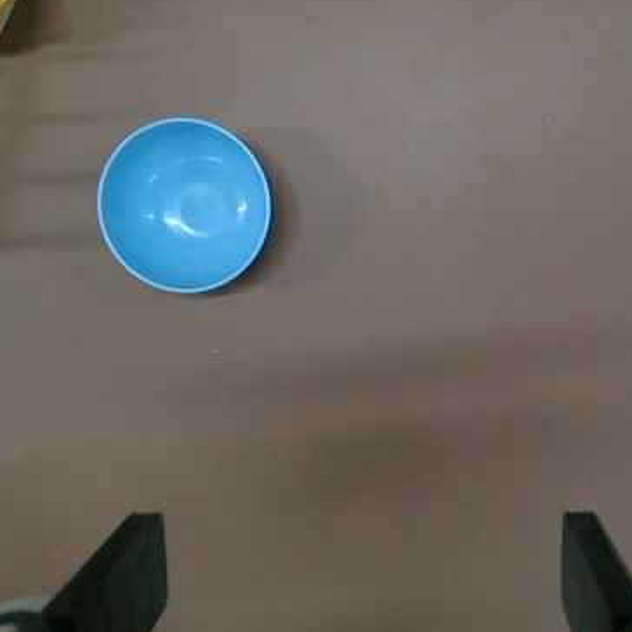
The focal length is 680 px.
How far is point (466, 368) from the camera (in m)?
0.575
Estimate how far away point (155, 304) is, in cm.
57.3
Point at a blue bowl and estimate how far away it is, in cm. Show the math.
Pixel: (184, 200)
Edge pixels: (184, 118), (184, 292)
Size in the image = 292 - 118 = 174 px
Actual size ≈ 13.5 cm
Depth = focal length * actual size / size in the image = 680 * 13.5 / 174 = 52.8 cm
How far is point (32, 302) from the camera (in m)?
0.573
